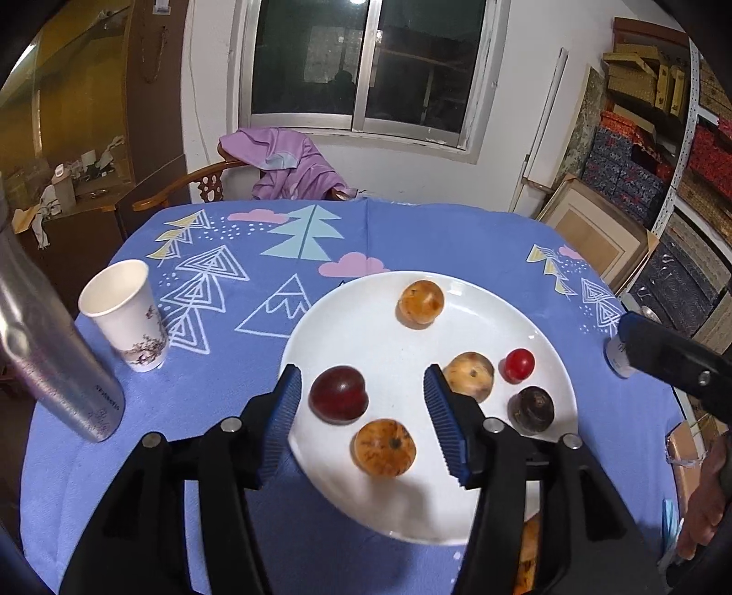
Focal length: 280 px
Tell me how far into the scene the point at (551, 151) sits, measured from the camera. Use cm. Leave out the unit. 107
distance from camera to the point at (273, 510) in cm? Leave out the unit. 14
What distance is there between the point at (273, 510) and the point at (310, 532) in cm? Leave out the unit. 3
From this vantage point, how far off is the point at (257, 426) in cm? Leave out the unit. 8
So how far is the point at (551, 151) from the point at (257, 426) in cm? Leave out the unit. 166
